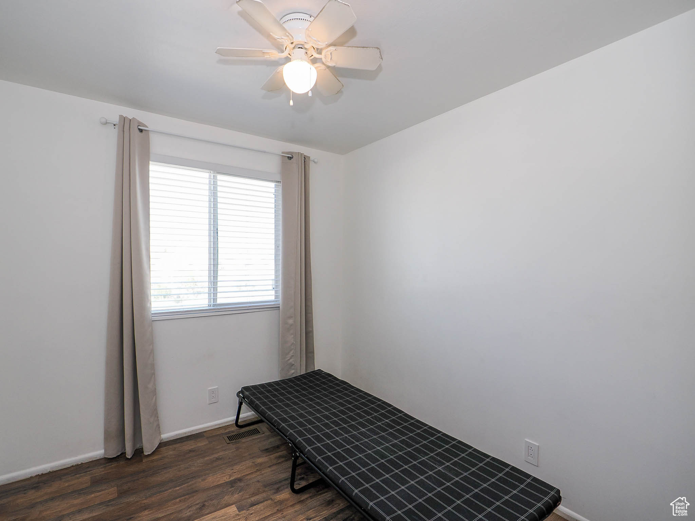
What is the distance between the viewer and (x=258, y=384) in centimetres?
295

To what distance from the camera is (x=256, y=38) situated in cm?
179

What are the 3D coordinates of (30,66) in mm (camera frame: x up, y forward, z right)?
(1154, 2051, -1886)

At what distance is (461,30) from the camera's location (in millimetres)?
1717

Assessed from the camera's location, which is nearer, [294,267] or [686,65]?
[686,65]

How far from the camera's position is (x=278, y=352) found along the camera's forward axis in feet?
10.8

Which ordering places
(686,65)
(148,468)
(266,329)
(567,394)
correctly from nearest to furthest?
(686,65), (567,394), (148,468), (266,329)

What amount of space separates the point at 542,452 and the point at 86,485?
9.19 ft

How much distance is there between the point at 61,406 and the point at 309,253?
2.17 m

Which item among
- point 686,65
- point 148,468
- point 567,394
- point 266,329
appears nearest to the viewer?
point 686,65

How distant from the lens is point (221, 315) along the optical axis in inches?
118

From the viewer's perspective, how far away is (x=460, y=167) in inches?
100

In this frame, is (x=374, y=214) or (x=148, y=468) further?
(x=374, y=214)

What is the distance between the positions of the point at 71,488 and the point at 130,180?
203 cm

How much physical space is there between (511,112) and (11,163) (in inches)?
128

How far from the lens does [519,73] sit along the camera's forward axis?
2102mm

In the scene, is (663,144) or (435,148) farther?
(435,148)

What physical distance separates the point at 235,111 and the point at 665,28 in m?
2.60

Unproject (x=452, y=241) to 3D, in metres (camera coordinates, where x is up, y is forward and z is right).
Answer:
(0.14, 2.59, 0.79)

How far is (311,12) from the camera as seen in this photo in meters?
1.59

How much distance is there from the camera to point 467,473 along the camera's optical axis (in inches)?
68.7

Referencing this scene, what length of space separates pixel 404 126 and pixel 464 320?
1683 mm

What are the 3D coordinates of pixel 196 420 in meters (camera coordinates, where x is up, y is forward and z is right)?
(-1.34, 2.88, -1.26)
